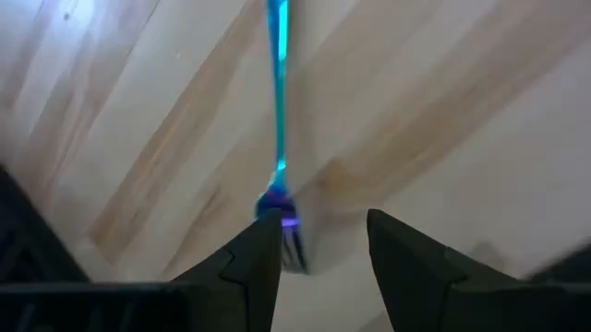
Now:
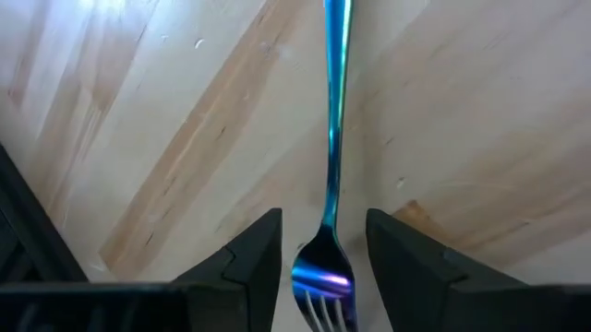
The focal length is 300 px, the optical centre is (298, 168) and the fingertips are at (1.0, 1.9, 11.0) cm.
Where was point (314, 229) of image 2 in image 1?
[268, 186]
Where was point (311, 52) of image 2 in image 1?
[262, 60]
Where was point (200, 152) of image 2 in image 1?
[179, 140]
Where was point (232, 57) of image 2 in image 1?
[204, 65]
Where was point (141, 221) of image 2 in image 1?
[128, 201]
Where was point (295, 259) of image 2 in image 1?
[255, 209]
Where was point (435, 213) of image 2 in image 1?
[347, 165]
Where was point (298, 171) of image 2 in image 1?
[254, 146]
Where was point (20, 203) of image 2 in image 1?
[10, 194]
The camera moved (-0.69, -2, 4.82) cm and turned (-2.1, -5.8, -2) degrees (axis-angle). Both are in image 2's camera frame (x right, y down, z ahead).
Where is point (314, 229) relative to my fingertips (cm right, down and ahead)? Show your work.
In image 1: (268, 186)
Lens distortion: small
Corrected for the turn = (268, 186) rotated by (2.1, 5.8, 2) degrees = (298, 174)
Disparity in y = 174 − 229 = -55 px
Pixels from centre = 174 − 168 = 6 px
Depth = (focal length × move down − pixels from centre × move ahead) ÷ disparity = (300 × (-2) − 6 × 4.82) ÷ (-55) = (-600 − 28.92) ÷ (-55) = -628.92 ÷ (-55) = 11.4 cm
Right of the camera = (x − centre x) × depth ÷ focal length = (314 − 298) × 11.4 ÷ 300 = 0.6 cm
Down from the camera = (y − centre y) × depth ÷ focal length = (229 − 168) × 11.4 ÷ 300 = 2.3 cm
Offset = (right, down, depth) − fingertips = (0.6, 2.3, 11.4) − (1.0, 1.9, 11.0) = (-0.4, 0.4, 0.4) cm
Between the fingers? yes
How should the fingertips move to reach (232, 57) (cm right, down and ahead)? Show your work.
In image 1: (204, 65)
Lens distortion: small
Corrected for the turn = (204, 65) rotated by (2.1, 5.8, 2) degrees = (239, 53)
Disparity in x = 239 − 232 = 7 px, too small to triangulate
Estimated depth ≈ 12.1 cm
Right of the camera = (x − centre x) × depth ÷ focal length = (232 − 298) × 12.1 ÷ 300 = -2.7 cm
Down from the camera = (y − centre y) × depth ÷ focal length = (57 − 168) × 12.1 ÷ 300 = -4.5 cm
Offset = (right, down, depth) − fingertips = (-2.7, -4.5, 12.1) − (1.0, 1.9, 11.0) = (-3.7, -6.4, 1.1) cm
Between the fingers? no
